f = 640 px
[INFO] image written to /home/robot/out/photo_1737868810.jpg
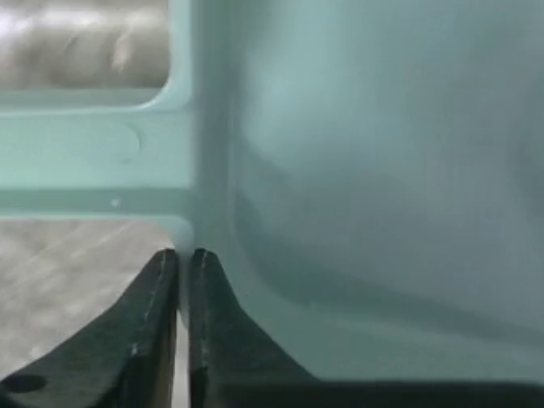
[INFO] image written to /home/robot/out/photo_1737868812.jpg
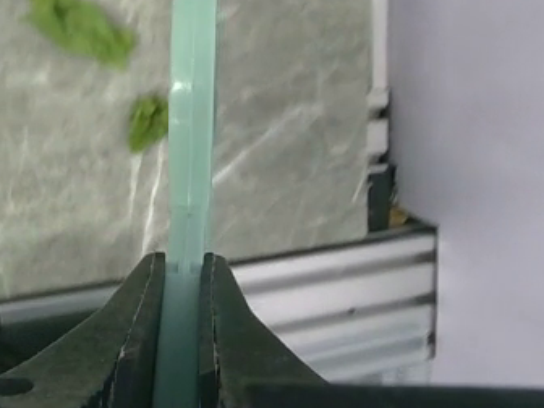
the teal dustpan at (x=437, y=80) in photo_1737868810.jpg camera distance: 15.4 centimeters.
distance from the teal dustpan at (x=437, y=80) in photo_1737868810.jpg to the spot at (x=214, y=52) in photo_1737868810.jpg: 5.3 centimeters.
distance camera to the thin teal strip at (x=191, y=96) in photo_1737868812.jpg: 13.0 centimeters.
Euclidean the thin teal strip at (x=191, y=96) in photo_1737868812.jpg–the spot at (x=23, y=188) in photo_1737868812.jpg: 21.7 centimeters.
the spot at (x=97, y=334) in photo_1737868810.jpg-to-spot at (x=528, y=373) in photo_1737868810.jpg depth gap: 9.9 centimeters.
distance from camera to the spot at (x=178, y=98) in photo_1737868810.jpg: 14.0 centimeters.
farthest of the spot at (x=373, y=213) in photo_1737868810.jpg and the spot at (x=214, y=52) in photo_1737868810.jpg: The spot at (x=373, y=213) in photo_1737868810.jpg.
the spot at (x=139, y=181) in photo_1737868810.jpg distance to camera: 14.7 centimeters.
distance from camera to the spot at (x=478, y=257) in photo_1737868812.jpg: 39.8 centimeters.
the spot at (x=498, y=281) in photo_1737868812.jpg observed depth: 38.7 centimeters.
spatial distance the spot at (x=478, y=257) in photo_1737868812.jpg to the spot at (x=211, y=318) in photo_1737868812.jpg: 32.7 centimeters.
